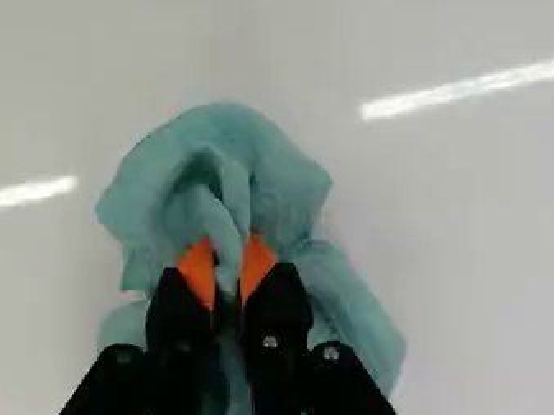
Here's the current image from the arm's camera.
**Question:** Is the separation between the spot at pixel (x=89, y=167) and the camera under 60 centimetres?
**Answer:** yes

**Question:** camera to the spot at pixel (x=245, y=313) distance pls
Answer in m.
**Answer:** 0.137

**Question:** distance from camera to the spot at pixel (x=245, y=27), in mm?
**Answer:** 342

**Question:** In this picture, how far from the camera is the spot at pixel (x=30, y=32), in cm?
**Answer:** 33.4

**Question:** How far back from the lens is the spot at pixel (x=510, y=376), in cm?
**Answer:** 28.0

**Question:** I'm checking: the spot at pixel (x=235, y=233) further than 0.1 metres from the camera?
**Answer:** yes

